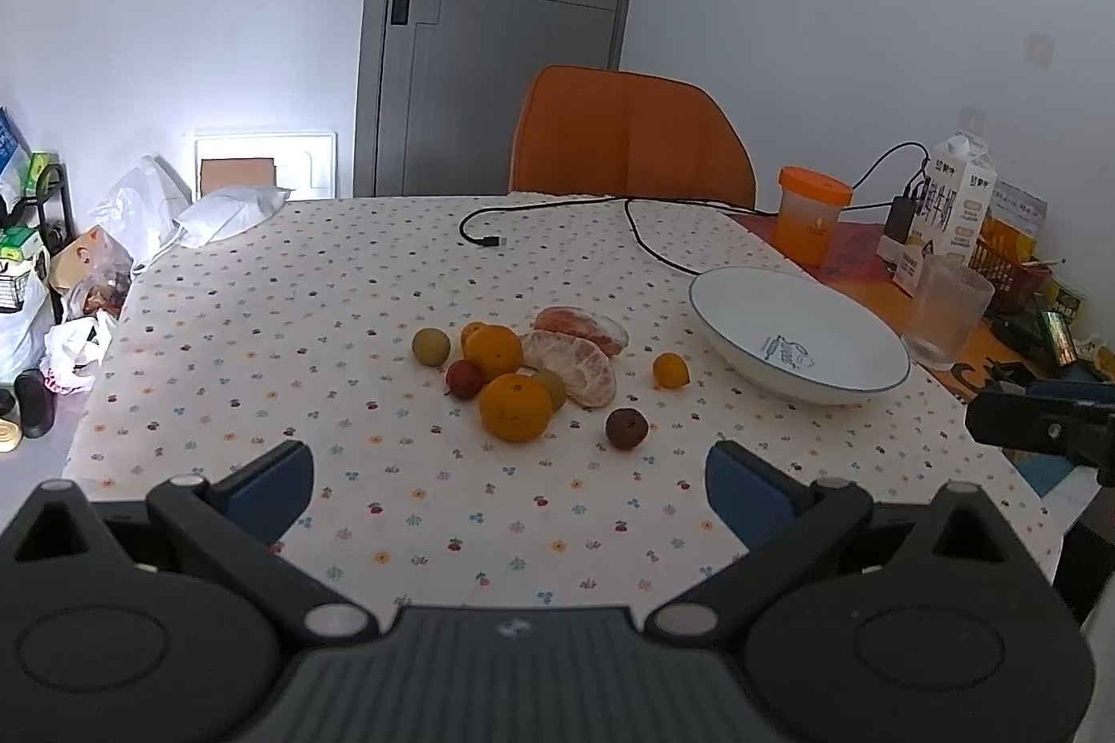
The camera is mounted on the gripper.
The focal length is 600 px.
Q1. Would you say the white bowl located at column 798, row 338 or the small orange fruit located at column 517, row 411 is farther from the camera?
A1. white bowl

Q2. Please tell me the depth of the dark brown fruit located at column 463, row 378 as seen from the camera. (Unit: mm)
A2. 373

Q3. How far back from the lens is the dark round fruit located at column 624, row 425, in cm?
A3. 34.9

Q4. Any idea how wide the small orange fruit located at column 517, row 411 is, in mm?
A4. 42

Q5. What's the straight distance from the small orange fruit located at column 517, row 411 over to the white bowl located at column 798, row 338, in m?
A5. 0.305

